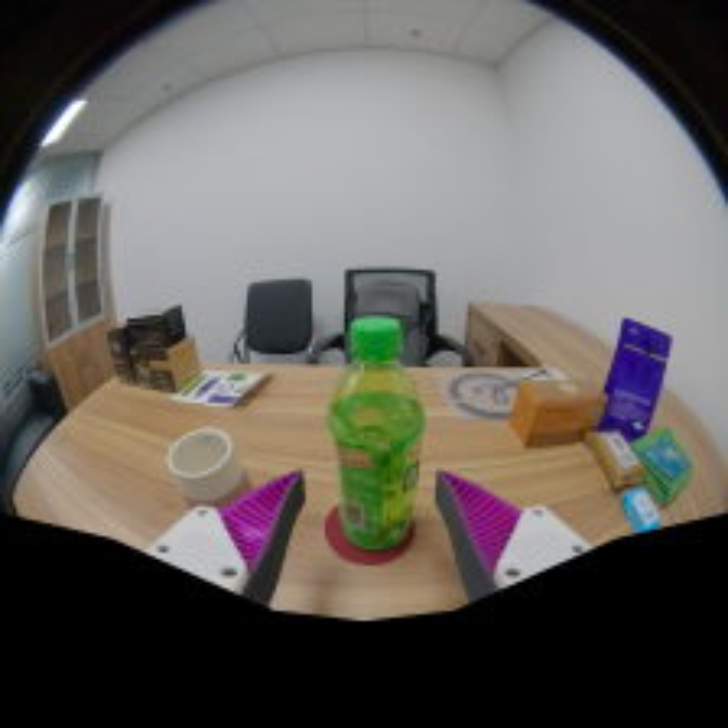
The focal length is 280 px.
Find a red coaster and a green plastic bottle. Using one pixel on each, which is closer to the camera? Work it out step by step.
Red coaster: pixel (368, 557), depth ≈ 21.5 cm
Green plastic bottle: pixel (375, 433), depth ≈ 15.1 cm
Compare the depths: 15.1 < 21.5
Closer: green plastic bottle
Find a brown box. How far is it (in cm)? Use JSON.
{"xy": [554, 411], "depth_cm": 32.0}
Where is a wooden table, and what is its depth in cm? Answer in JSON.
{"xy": [131, 450], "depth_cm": 31.5}
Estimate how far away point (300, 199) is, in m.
1.354
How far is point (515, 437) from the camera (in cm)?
37.1
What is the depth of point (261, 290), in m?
1.381
